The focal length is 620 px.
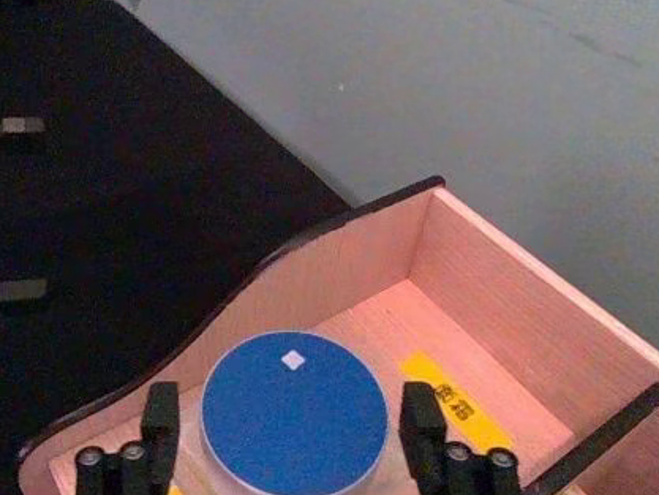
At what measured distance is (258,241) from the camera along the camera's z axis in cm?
42.9

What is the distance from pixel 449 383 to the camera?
0.850 ft

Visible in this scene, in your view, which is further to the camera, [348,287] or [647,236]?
[647,236]

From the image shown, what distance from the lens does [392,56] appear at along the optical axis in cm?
38.1

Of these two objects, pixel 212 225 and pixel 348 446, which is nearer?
pixel 348 446

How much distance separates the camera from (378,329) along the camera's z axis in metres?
0.28

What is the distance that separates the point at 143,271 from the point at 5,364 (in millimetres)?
100

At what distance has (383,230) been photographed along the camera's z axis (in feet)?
0.84

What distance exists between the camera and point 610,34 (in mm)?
275

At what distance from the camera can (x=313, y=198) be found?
0.47m

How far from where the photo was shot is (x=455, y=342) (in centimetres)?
27.5

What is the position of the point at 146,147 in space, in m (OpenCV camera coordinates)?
(-0.148, -0.080, 0.487)

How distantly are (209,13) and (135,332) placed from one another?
31.0cm

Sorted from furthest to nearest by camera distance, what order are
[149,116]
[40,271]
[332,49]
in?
[149,116] > [332,49] > [40,271]

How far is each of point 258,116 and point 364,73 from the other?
0.15m

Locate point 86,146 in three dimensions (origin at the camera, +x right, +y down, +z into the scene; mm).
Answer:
(-196, -81, 480)

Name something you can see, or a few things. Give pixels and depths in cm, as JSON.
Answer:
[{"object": "lid", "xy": [293, 415], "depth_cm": 15.7}]

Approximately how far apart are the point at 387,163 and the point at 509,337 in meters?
0.19
